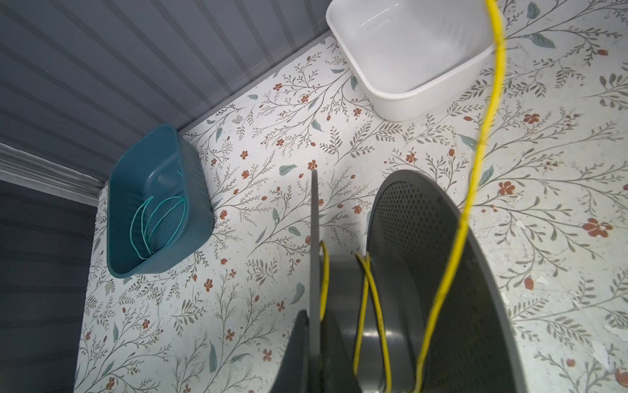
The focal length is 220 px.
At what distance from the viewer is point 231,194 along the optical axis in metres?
0.386

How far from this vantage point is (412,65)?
1.123 ft

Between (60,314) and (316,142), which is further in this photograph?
(60,314)

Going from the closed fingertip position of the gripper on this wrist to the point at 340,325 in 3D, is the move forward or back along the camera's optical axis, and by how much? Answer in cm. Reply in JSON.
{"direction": "forward", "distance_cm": 2.1}

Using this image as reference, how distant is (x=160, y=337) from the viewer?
0.338m

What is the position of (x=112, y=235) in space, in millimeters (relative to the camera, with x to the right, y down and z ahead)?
(-332, 60, 360)

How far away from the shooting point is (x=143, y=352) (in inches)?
13.35

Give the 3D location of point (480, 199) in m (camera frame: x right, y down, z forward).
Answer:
(0.190, 0.003, 0.252)

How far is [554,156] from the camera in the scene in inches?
9.52

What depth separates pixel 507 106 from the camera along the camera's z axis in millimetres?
276

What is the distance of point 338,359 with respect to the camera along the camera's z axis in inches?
2.66

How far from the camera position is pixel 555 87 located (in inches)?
10.40

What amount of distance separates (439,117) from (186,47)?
0.456 meters

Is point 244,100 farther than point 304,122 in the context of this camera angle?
Yes

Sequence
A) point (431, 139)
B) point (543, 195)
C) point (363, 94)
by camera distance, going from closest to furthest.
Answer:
point (543, 195) < point (431, 139) < point (363, 94)

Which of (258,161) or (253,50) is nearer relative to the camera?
(258,161)

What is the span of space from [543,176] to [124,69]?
2.144 ft

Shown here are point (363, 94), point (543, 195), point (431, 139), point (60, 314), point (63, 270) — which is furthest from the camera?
point (63, 270)

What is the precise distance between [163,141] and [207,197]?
0.159 m

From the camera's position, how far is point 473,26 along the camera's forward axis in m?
0.284

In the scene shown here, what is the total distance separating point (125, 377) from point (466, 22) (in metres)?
0.684

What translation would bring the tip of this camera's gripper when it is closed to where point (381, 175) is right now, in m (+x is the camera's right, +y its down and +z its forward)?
(0.093, -0.079, 0.209)

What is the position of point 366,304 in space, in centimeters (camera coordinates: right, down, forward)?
(2.8, 5.4, 11.9)

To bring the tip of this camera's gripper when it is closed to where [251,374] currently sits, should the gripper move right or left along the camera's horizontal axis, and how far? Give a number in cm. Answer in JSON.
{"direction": "left", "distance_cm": 7.8}

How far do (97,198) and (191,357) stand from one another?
51.1 cm

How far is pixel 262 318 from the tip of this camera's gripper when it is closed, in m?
0.233

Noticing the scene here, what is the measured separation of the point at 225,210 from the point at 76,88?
0.355m
